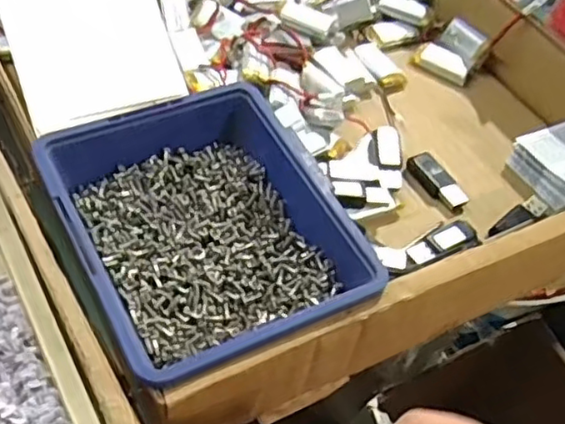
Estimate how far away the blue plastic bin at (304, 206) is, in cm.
30.5
